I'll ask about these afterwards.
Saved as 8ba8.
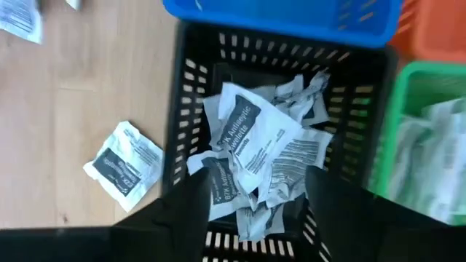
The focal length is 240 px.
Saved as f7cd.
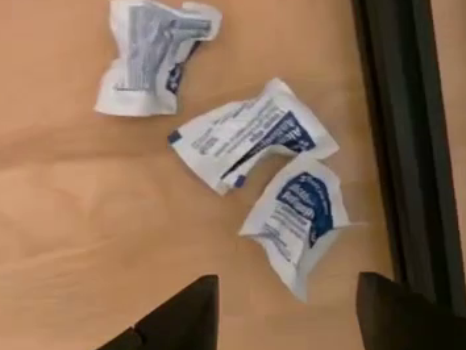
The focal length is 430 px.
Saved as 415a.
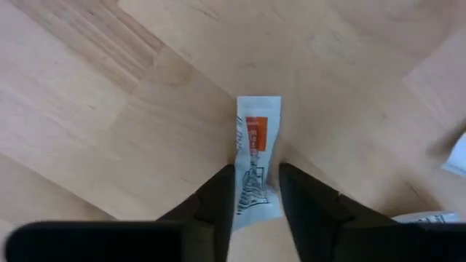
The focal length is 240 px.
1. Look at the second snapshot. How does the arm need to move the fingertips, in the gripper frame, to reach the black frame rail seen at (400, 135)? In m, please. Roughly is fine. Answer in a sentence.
Move 0.05 metres to the right, 0.03 metres up and 0.07 metres forward.
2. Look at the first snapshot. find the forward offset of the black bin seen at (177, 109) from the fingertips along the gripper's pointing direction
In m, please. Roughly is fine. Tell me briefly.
0.02 metres more.
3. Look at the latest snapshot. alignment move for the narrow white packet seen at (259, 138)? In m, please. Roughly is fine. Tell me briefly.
About 0.00 metres to the right and 0.02 metres up.
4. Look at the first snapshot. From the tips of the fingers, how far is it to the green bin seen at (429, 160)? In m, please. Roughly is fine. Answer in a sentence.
The green bin seen at (429, 160) is 0.11 metres away.
